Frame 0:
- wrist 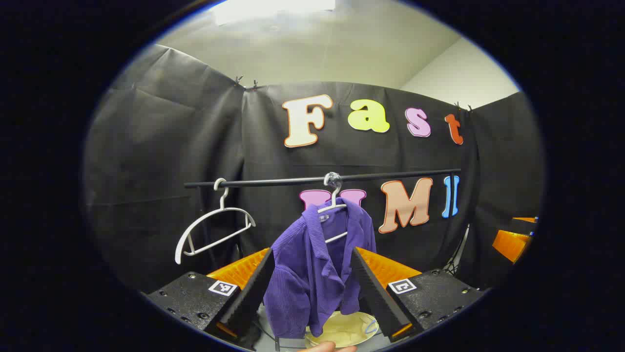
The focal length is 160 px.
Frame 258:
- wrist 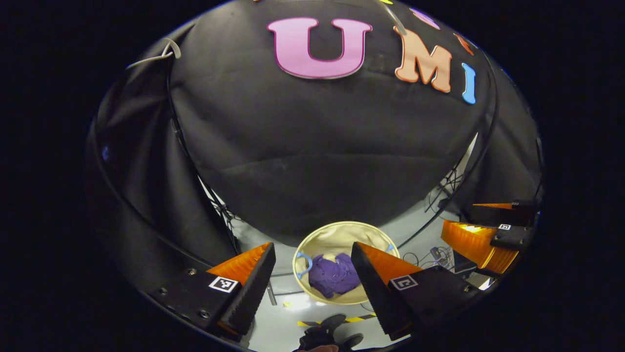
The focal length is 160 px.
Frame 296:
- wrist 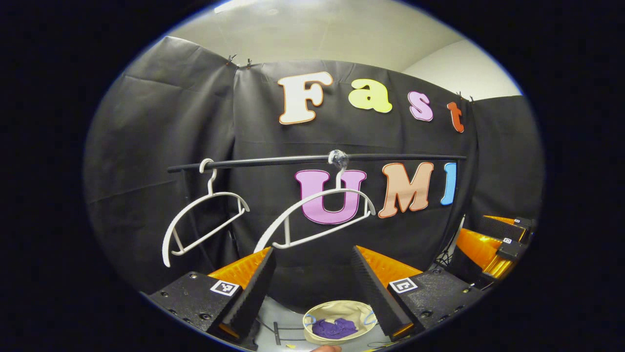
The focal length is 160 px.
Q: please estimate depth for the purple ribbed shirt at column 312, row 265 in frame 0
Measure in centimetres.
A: 27.2
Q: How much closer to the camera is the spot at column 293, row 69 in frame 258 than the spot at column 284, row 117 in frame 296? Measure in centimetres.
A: 32.6
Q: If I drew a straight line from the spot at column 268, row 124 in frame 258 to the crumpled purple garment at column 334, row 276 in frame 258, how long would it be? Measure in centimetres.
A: 68.1
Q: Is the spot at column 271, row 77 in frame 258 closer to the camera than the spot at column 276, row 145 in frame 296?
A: Yes.
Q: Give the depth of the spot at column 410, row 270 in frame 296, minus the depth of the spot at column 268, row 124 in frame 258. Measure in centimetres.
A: -34.1
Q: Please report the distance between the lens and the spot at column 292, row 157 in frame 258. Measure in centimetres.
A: 50.8
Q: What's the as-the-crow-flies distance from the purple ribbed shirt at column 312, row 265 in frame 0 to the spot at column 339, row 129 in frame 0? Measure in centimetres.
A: 65.3
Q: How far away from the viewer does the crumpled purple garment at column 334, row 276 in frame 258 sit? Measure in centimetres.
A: 52.7
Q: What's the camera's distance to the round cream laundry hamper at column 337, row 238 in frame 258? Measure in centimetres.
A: 57.5
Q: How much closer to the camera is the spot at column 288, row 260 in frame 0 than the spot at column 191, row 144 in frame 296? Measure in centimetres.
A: 15.2
